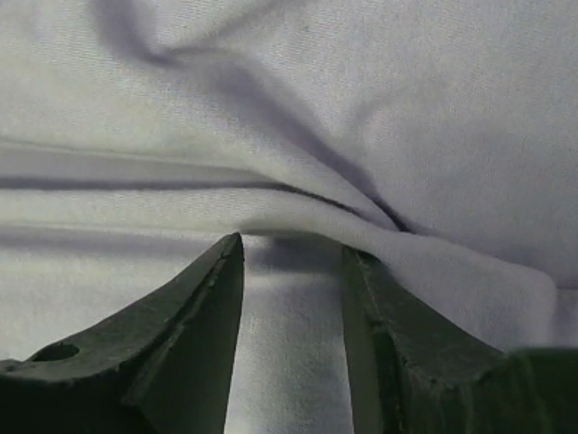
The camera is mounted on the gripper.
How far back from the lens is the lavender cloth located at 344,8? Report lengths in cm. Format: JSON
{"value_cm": 13.2}
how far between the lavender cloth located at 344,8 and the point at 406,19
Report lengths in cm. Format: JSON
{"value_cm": 1.6}
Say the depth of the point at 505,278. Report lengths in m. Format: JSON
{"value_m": 0.139}
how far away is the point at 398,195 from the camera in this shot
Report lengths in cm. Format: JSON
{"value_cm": 14.5}
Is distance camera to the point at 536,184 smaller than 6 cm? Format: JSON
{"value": false}
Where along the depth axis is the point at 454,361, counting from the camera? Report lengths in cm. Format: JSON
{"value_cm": 7.2}
